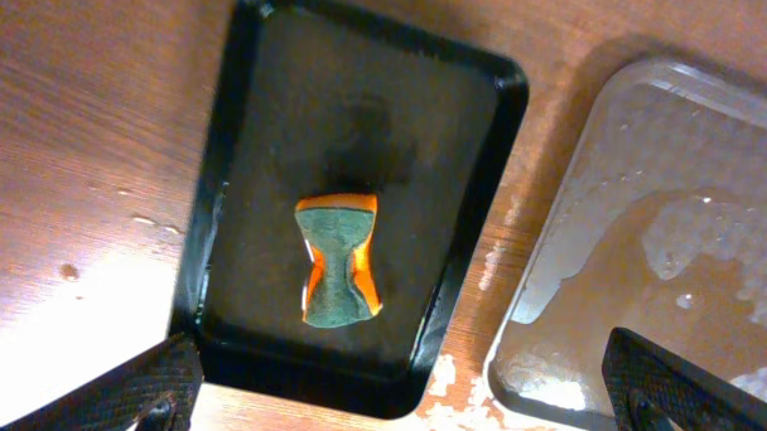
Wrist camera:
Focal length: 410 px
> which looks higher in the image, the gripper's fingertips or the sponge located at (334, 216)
In the image, the sponge located at (334, 216) appears higher than the gripper's fingertips.
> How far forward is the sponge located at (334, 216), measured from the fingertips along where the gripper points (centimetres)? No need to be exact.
Around 17 centimetres forward.
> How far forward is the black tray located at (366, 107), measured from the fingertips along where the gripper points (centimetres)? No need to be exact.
Around 22 centimetres forward.
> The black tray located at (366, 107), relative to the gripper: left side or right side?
Left!
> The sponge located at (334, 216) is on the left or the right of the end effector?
Left.
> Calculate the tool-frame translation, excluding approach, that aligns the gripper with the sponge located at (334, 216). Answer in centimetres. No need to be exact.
Move 5 centimetres left and 5 centimetres down.
